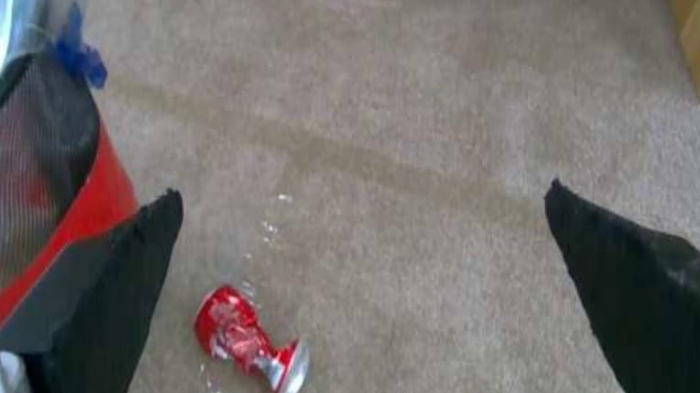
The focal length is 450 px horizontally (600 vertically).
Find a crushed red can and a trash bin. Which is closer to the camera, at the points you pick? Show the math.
Crushed red can: at (249, 342), depth ≈ 44.3 cm
Trash bin: at (87, 193), depth ≈ 34.0 cm
Comparison: 34.0 < 44.3
Closer: trash bin
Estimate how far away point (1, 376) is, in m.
0.064
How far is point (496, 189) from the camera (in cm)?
60.3
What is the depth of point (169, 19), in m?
0.834
